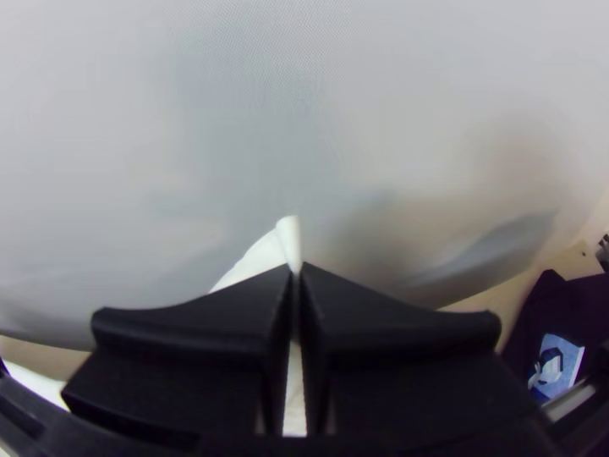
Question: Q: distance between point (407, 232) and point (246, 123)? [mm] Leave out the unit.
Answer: 171

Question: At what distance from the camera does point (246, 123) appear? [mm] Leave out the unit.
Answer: 147

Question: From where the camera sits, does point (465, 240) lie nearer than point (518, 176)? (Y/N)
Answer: N

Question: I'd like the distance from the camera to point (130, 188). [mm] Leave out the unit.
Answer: 160

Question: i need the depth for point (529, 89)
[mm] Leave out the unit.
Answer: 160

